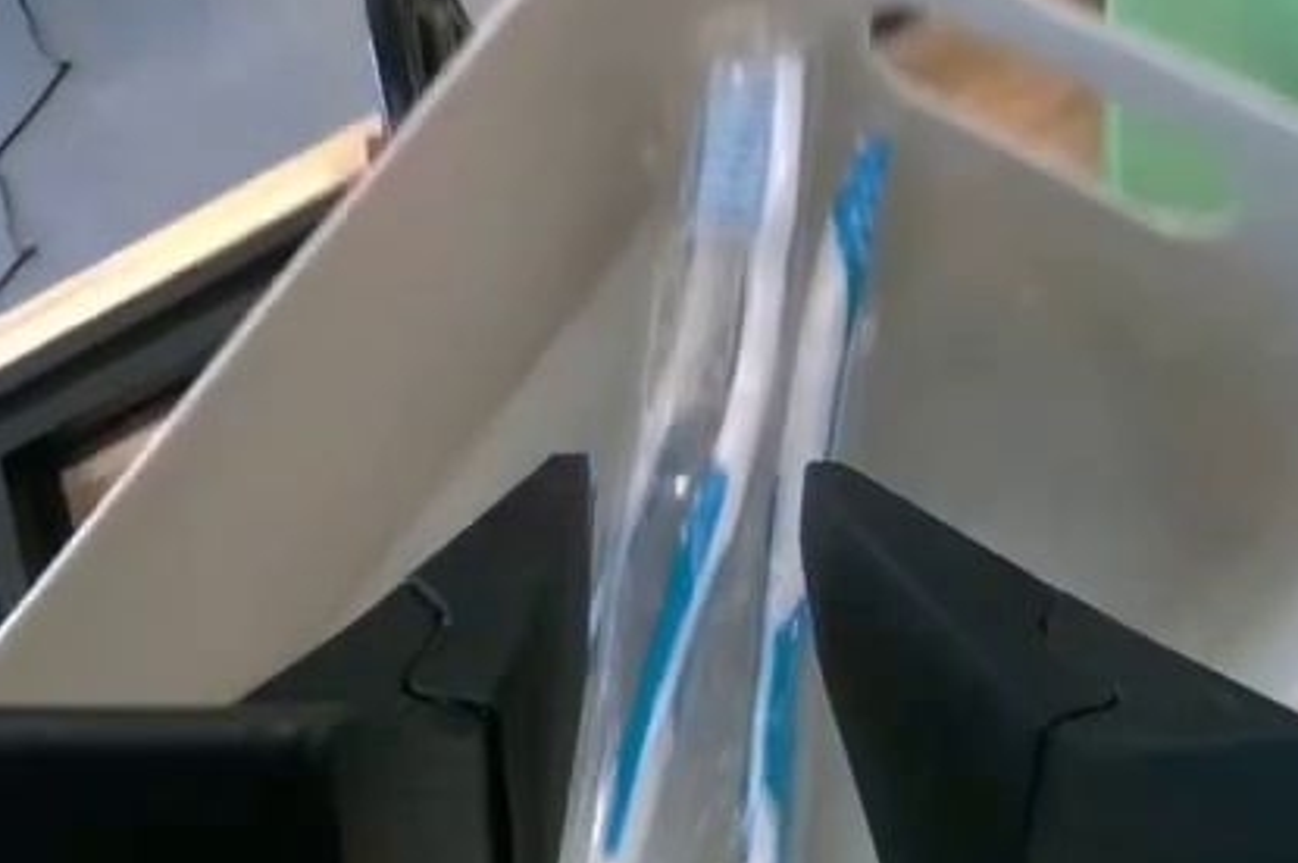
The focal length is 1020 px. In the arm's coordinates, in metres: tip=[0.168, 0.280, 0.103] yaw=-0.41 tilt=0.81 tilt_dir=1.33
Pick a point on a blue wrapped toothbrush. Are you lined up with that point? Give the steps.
Blue wrapped toothbrush: pixel (699, 448)
Where the gripper would land if lowered vertically: (730, 616)
Gap right in the picture ≈ -0.003 m
Gap up in the picture ≈ 0.026 m
Picture right, in the arm's axes = (cos(yaw), sin(yaw)) = (cos(-0.41), sin(-0.41)) = (0.917, -0.399)
Picture up, in the arm's axes = (-sin(yaw), cos(yaw)) = (0.399, 0.917)
Move = gap right × picture right + gap up × picture up = -0.003 × (0.917, -0.399) + 0.026 × (0.399, 0.917) = (0.008, 0.025) m
New position = tip + move = (0.168, 0.280) + (0.008, 0.025) = (0.176, 0.305) m
Length of the move = √(0.008² + 0.025²) = 0.026 m
Lined up (within 0.02 m)? 0.026 ≥ 0.02, so no
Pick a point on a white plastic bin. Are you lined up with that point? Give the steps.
White plastic bin: pixel (1161, 448)
Where the gripper would land if lowered vertically: (730, 616)
Gap right in the picture ≈ 0.077 m
Gap up in the picture ≈ 0.030 m
Picture right, in the arm's axes = (cos(yaw), sin(yaw)) = (cos(-0.41), sin(-0.41)) = (0.917, -0.399)
Picture up, in the arm's axes = (-sin(yaw), cos(yaw)) = (0.399, 0.917)
Move = gap right × picture right + gap up × picture up = 0.077 × (0.917, -0.399) + 0.030 × (0.399, 0.917) = (0.083, -0.003) m
New position = tip + move = (0.168, 0.280) + (0.083, -0.003) = (0.251, 0.277) m
Length of the move = √(0.083² + (-0.003)²) = 0.083 m
Lined up (within 0.02 m)? 0.083 ≥ 0.02, so no
